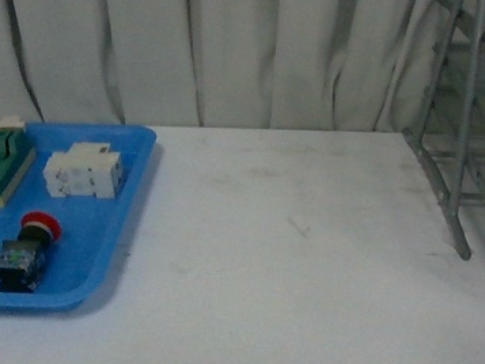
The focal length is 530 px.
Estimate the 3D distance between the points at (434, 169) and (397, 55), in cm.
15.1
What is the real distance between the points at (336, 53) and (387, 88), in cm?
8.5
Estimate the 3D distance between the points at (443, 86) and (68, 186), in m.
0.453
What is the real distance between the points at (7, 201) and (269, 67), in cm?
35.9
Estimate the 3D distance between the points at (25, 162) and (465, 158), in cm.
49.9
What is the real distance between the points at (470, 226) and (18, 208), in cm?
48.9
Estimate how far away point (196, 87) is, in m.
0.713
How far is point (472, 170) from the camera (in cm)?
53.3
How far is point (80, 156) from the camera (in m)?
0.622
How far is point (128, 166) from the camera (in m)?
0.619
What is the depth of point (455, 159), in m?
0.547
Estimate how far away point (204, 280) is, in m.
0.508
